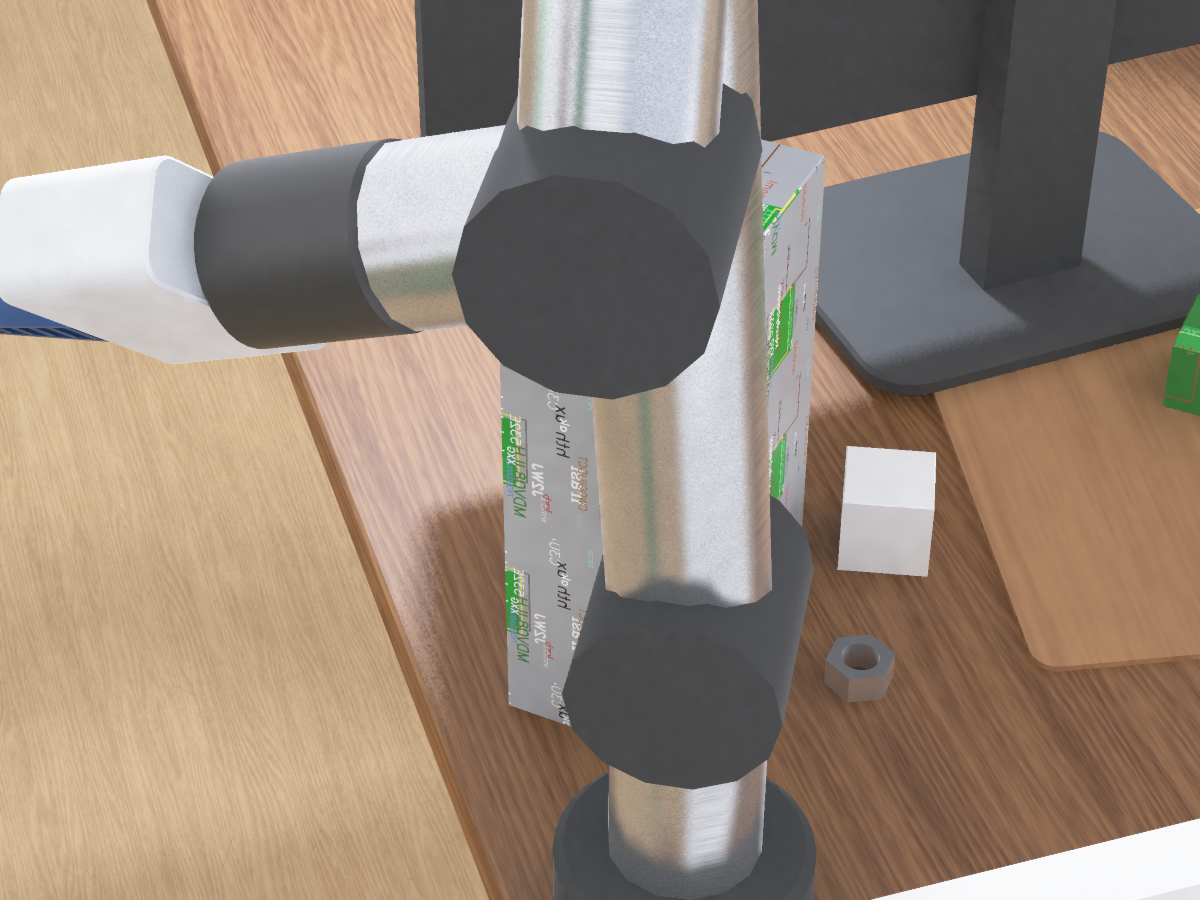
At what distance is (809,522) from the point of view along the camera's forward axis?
48.18 inches

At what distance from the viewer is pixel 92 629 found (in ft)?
7.97

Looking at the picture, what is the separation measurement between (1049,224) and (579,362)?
23.97 inches

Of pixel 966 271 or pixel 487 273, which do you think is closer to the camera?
pixel 487 273

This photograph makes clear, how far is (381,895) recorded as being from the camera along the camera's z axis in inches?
85.98

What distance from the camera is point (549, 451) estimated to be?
1034mm

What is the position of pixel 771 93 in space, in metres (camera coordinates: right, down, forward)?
(0.079, -0.164, 1.250)

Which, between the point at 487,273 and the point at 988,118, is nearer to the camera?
the point at 487,273

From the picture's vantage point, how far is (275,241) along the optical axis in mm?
813

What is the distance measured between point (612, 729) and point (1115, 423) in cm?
42.8

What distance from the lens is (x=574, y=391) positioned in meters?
0.78

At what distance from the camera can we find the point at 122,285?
2.695ft

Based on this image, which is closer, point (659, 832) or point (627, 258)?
point (627, 258)

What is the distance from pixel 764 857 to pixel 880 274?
419mm

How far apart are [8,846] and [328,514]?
48.0 centimetres

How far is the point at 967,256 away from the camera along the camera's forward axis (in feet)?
4.43

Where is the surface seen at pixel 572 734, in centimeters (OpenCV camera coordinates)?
(-1.1, 11.7, 111.8)

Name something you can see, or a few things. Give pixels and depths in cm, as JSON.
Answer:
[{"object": "nut", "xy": [862, 657], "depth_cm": 114.6}]
